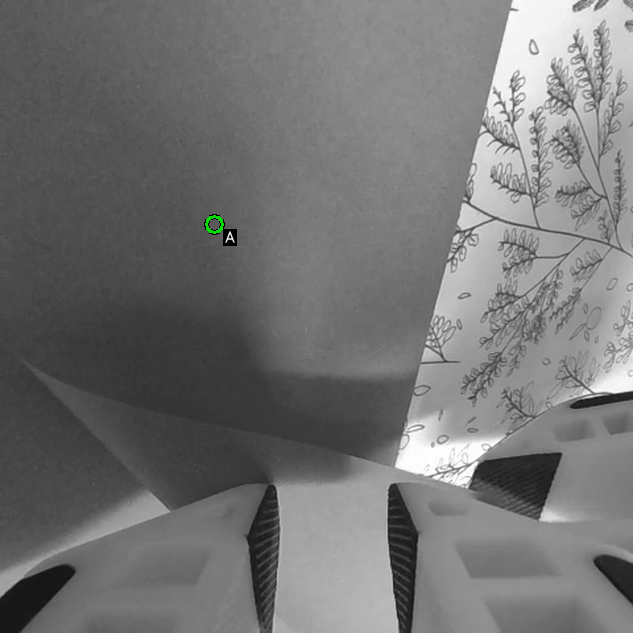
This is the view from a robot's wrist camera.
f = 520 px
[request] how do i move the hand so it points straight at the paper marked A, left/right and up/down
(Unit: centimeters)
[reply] 2.0 left; 4.8 up
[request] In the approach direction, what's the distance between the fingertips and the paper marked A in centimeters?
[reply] 1.5
